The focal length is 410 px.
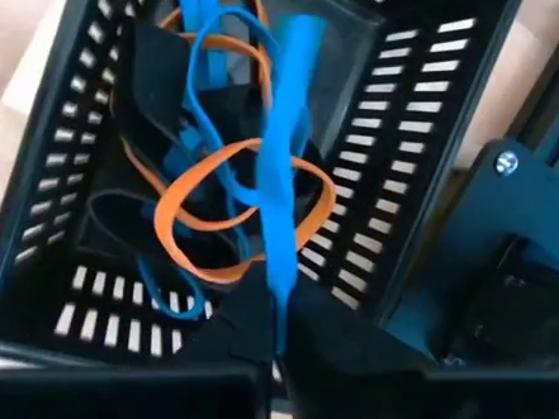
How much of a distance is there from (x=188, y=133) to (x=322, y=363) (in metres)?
0.08

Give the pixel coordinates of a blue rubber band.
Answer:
(280, 201)

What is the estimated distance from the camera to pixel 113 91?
0.12m

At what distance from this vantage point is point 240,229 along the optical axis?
13.1 cm

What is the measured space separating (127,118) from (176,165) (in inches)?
0.79

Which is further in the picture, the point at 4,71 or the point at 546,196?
the point at 546,196

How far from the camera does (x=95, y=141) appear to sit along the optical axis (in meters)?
0.13

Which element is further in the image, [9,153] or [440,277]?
[440,277]

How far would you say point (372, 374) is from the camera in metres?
0.06

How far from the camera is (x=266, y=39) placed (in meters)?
0.14

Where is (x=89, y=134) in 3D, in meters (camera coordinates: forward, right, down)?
(0.126, -0.061, -0.024)

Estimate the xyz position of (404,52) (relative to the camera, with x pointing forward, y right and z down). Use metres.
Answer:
(0.155, 0.045, -0.057)

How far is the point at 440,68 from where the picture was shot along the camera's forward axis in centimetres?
14.0

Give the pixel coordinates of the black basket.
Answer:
(62,201)

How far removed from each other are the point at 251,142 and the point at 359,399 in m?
0.08

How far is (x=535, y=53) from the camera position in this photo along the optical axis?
0.20m

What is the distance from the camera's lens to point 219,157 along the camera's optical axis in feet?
0.35

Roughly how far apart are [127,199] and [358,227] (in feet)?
0.26

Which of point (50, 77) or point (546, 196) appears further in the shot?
point (546, 196)
